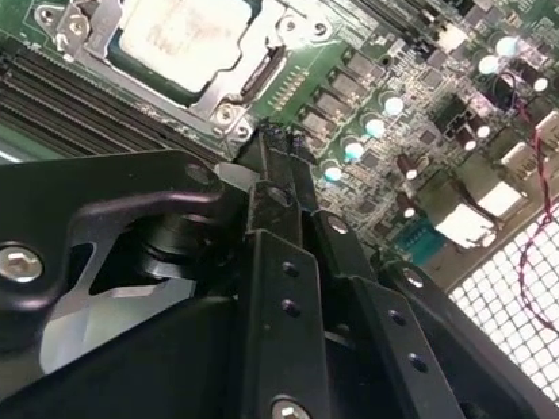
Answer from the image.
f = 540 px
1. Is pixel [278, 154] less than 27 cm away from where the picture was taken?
Yes.
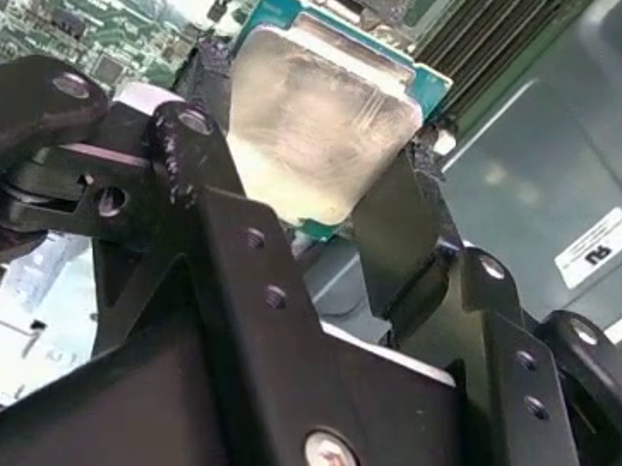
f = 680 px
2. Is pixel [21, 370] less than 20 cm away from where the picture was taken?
No.
